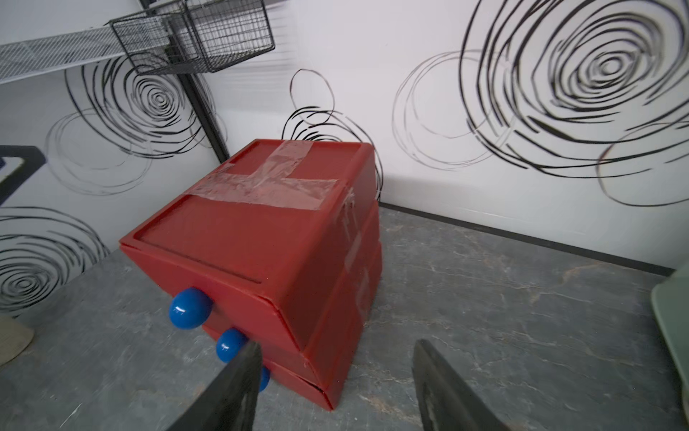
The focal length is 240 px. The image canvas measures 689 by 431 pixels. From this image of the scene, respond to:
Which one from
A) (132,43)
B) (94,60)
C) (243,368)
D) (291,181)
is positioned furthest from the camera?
(132,43)

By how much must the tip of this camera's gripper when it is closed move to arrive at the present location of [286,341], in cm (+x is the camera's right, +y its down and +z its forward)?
(-4.0, 4.1, 9.2)

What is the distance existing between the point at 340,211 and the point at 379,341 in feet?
0.708

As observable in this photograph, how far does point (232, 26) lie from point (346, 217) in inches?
22.53

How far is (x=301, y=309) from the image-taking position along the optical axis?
18.1 cm

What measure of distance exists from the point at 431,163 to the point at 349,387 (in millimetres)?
394

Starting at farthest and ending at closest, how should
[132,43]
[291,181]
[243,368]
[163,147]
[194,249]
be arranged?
1. [163,147]
2. [132,43]
3. [291,181]
4. [194,249]
5. [243,368]

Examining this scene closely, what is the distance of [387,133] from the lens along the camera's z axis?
1.660 ft

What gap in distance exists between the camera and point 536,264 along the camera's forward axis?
1.258ft

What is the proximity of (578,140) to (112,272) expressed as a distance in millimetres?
909

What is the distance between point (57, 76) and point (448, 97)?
0.807 metres

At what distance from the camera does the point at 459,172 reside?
47.1 cm

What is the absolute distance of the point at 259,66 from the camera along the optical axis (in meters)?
0.582

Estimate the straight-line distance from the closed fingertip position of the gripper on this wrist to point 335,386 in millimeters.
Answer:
223

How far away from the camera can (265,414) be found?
0.975 feet

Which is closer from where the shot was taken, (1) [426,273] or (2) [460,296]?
(2) [460,296]

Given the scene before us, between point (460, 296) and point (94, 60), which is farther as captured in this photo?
point (94, 60)

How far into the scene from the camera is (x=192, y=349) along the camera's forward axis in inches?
14.74

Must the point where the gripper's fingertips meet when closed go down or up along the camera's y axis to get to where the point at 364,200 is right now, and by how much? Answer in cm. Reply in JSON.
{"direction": "up", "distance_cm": 6.5}

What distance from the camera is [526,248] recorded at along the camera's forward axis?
0.409 m

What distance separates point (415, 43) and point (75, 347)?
74.6 cm

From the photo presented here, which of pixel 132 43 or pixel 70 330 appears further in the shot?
pixel 132 43

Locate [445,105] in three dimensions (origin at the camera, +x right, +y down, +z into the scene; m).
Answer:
(0.188, -0.177, 0.422)

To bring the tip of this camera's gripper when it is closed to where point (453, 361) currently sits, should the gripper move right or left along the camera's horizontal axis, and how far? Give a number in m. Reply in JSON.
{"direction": "right", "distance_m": 0.146}

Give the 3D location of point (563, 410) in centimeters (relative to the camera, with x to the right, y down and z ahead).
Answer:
(24.0, 19.4, 25.6)

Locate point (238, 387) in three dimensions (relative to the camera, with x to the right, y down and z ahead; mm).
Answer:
(-30, 49, 73)

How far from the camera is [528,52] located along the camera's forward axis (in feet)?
1.080
